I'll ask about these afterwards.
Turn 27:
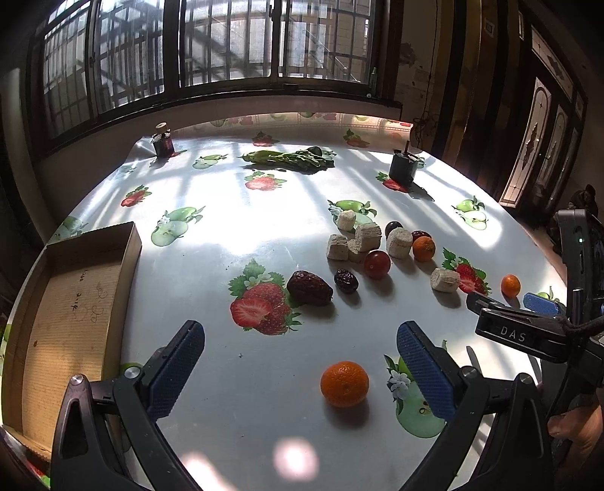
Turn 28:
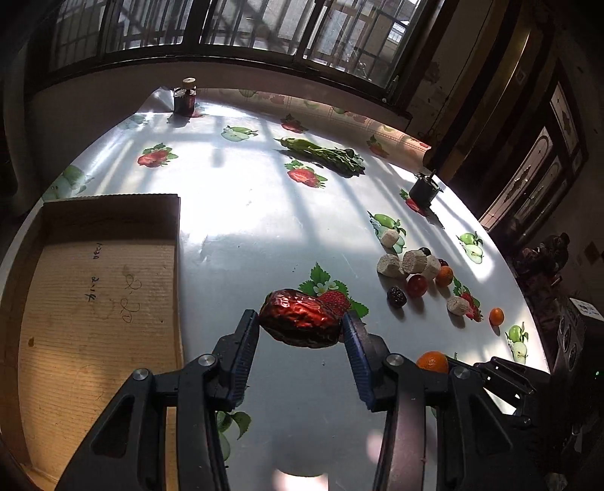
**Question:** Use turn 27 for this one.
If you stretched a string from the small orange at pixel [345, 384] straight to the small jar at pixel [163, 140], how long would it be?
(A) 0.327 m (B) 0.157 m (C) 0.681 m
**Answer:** C

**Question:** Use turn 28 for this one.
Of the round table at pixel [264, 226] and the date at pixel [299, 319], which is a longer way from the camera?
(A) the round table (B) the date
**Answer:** A

